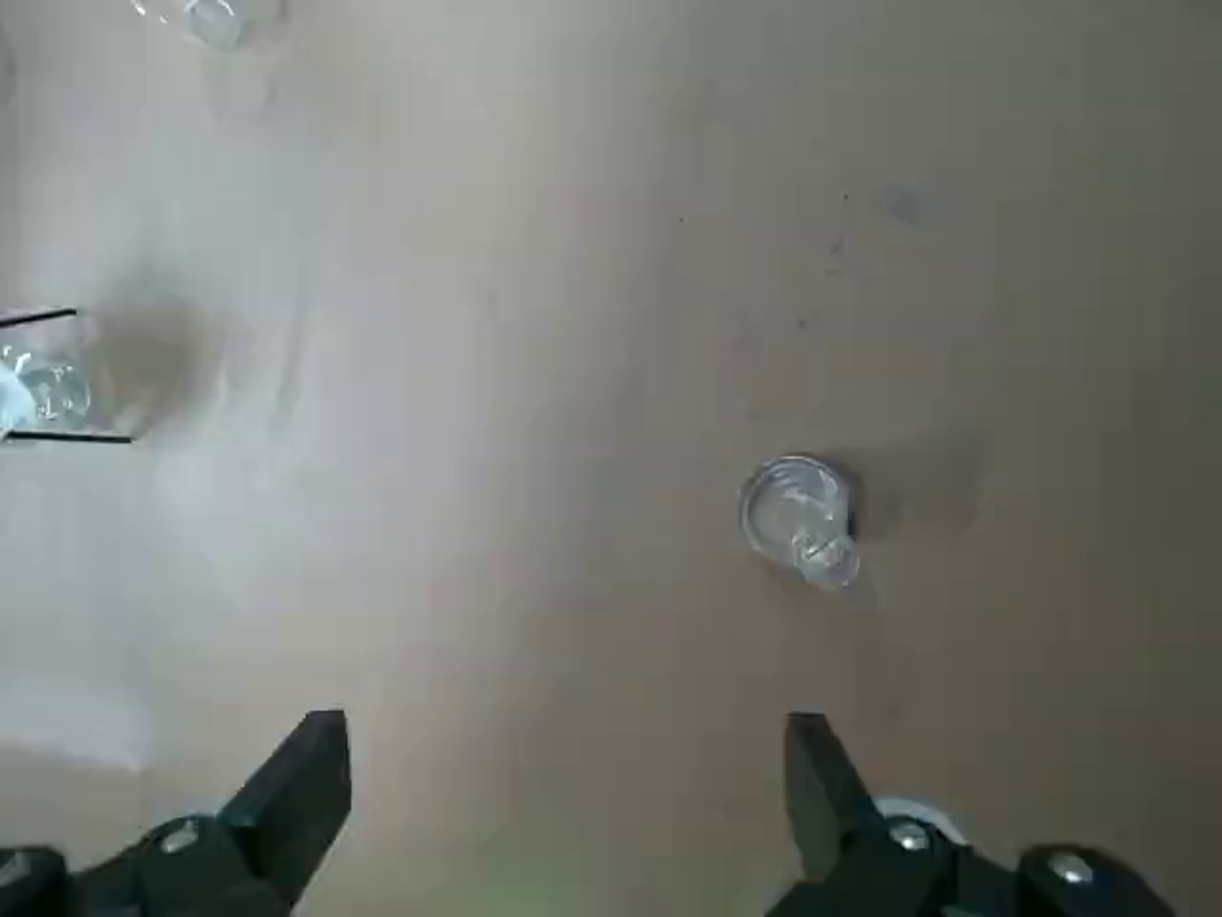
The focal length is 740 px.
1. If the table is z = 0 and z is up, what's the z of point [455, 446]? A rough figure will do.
It's 0 centimeters up.
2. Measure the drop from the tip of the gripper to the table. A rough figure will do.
I'd estimate 43 centimeters.
